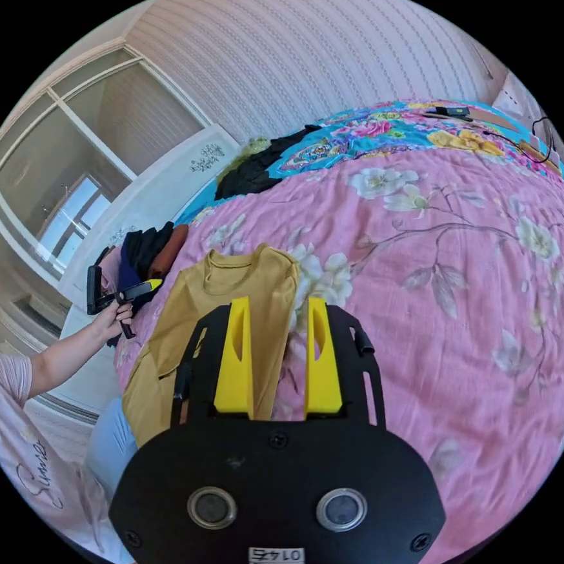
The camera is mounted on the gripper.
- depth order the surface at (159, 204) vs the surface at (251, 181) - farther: surface at (159, 204)
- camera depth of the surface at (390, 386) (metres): 0.12
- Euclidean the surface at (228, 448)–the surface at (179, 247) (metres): 0.74
